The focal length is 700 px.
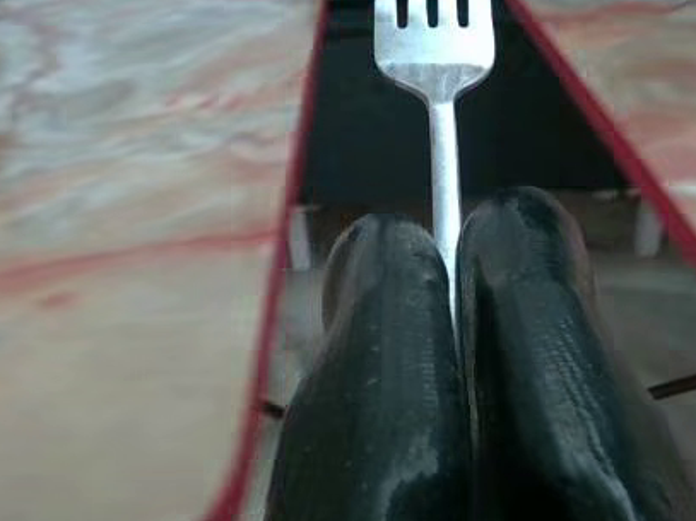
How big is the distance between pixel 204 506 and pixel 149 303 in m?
0.089

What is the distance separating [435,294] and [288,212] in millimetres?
244

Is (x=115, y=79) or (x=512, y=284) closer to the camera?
(x=512, y=284)

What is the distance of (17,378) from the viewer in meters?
0.227

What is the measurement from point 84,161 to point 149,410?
19.6cm

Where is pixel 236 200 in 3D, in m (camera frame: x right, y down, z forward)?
(-0.049, -0.027, 0.317)

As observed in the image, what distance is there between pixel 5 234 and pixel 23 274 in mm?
38

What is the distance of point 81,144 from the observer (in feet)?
1.258

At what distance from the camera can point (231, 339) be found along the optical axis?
23.9 cm

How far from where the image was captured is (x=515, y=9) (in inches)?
24.95

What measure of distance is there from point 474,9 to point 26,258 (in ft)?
0.729

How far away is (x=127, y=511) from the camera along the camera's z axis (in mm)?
181

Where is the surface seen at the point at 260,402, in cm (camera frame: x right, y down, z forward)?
(-2.6, 4.3, 22.0)

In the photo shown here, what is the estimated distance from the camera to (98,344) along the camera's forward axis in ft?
0.778

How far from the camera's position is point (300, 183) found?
352mm

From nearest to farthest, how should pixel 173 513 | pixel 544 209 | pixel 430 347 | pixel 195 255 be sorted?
pixel 430 347 → pixel 544 209 → pixel 173 513 → pixel 195 255

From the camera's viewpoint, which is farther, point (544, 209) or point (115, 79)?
point (115, 79)

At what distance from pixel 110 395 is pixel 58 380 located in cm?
2.0

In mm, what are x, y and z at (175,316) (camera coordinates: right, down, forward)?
(-59, 19, 248)

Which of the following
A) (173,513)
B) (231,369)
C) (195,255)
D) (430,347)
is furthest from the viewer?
(195,255)

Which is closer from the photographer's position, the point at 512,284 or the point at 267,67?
the point at 512,284

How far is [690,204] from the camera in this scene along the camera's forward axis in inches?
11.66

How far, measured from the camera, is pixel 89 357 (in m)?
0.231
